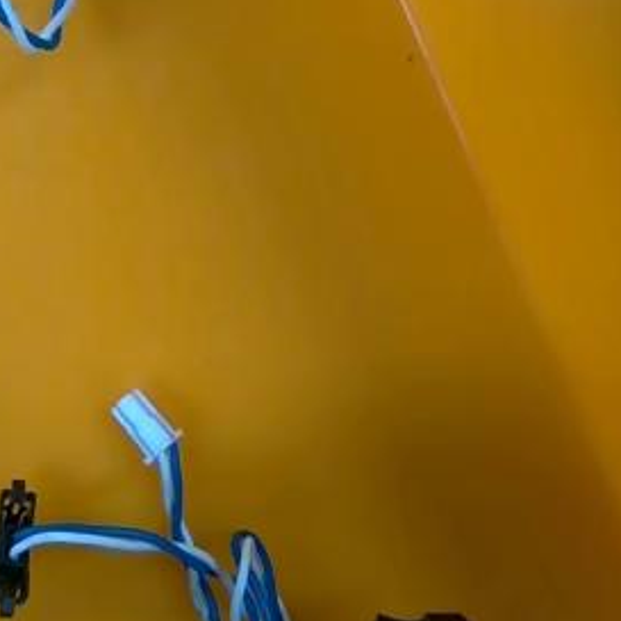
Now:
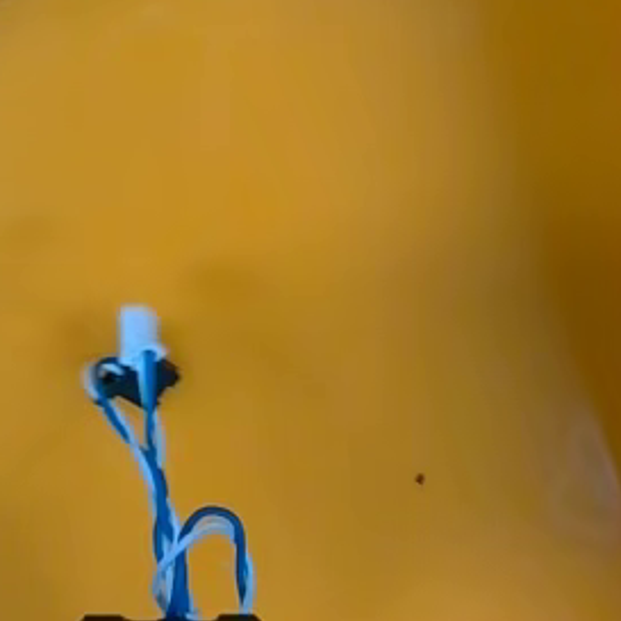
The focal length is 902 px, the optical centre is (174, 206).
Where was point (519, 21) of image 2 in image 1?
[306, 155]
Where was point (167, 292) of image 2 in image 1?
out of view
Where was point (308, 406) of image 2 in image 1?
out of view
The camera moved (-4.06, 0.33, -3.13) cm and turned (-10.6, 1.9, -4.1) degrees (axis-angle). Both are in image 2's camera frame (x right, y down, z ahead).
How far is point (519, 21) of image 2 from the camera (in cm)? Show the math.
Match in image 1: (306, 155)
Lens distortion: small
Without the rotation = (306, 155) rotated by (10.6, -1.9, 4.1) degrees = (288, -7)
Shift in x = 288 − 519 = -231 px
Pixels from centre = 288 − 174 = 114 px
Depth = (focal length × move right − pixels from centre × move ahead) / shift = (902 × (-4.06) − 114 × (-3.13)) / (-231) = (-3662.12 − (-356.82)) / (-231) = -3305.3 / (-231) = 14.3 cm
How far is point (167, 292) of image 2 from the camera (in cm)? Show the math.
Match in image 1: out of view, so can't triangulate
Estimated depth ≈ 14.9 cm
